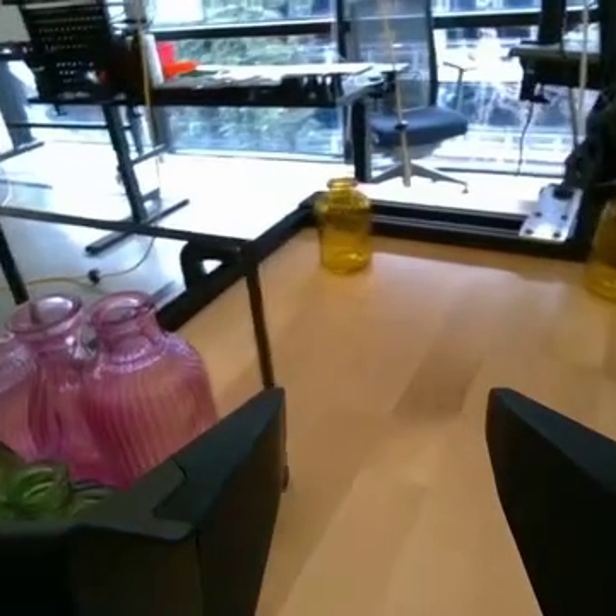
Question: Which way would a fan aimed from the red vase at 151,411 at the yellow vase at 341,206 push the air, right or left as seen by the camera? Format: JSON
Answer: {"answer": "right"}

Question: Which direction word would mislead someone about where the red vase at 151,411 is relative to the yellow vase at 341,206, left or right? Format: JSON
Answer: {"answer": "right"}

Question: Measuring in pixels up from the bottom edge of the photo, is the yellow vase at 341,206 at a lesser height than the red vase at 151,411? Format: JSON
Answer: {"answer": "no"}

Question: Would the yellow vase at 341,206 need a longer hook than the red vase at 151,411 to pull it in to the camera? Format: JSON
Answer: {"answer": "yes"}

